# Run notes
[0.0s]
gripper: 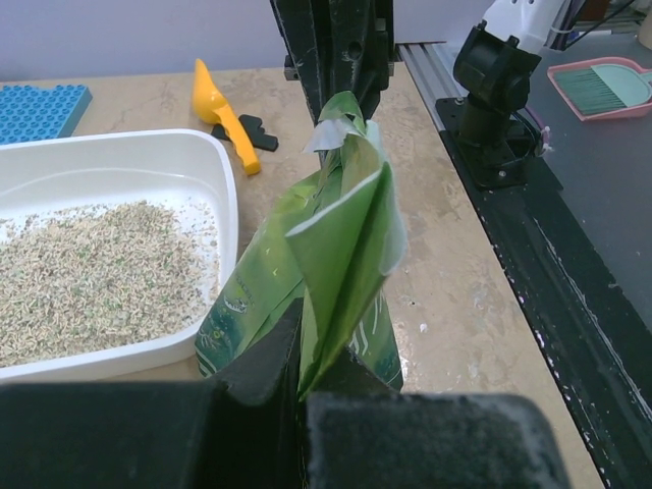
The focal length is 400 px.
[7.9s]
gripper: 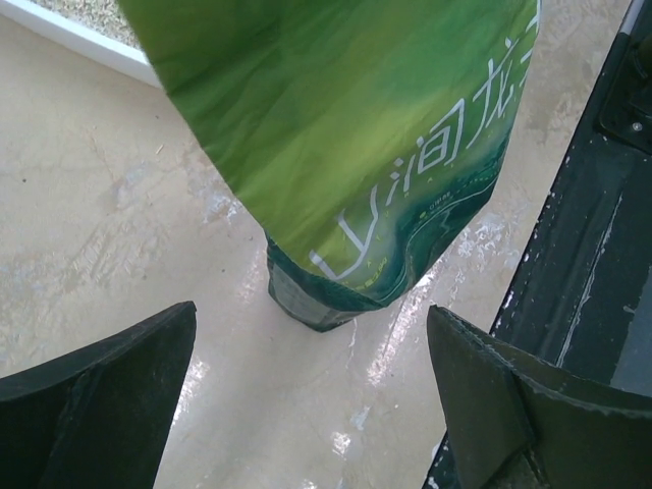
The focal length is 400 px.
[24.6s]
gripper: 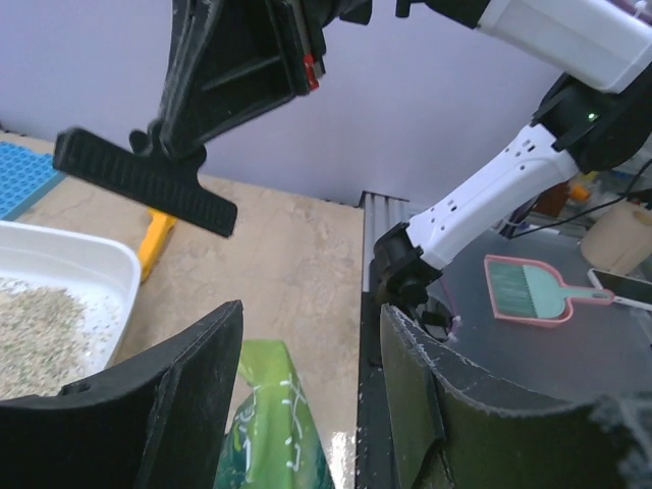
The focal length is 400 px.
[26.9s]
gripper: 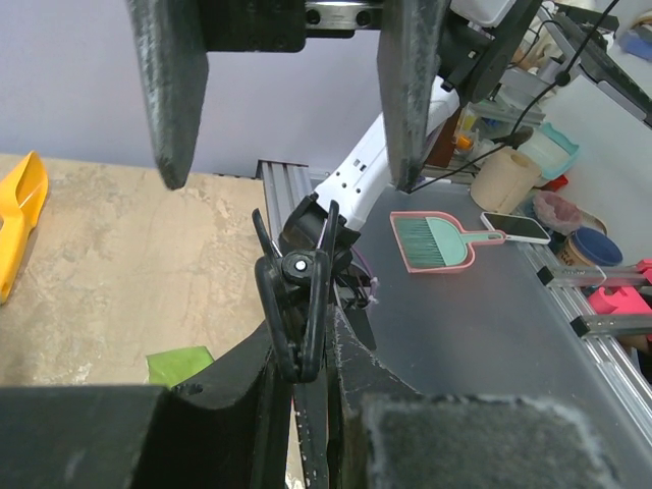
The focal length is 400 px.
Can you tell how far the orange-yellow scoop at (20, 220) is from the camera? 482 millimeters
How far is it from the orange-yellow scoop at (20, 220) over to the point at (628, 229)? 2451 millimeters
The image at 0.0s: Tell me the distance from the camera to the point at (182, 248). 446 millimeters
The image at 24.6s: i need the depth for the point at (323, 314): 592 millimeters
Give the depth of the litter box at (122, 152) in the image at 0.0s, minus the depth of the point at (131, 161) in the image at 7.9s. 106 millimeters
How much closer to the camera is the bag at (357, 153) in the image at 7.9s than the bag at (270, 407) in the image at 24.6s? 166 millimeters
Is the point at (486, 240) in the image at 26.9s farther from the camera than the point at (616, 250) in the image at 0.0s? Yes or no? Yes
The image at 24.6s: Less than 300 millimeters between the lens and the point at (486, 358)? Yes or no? No
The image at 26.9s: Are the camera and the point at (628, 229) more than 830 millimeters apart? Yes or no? Yes
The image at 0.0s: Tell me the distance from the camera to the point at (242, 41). 688 millimeters
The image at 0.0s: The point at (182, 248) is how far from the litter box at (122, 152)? 135 millimeters
